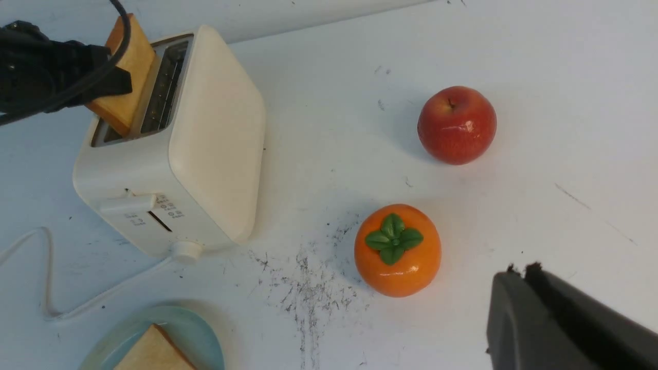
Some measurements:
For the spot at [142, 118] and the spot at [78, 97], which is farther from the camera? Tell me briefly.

The more distant is the spot at [142, 118].

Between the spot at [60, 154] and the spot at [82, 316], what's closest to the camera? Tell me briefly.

Going with the spot at [82, 316].

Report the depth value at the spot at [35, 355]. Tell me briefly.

552 millimetres.

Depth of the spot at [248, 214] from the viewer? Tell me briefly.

About 528 millimetres from the camera.

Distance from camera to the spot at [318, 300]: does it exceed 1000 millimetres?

No.

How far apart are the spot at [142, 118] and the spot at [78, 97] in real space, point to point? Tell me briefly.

My estimate is 83 millimetres.

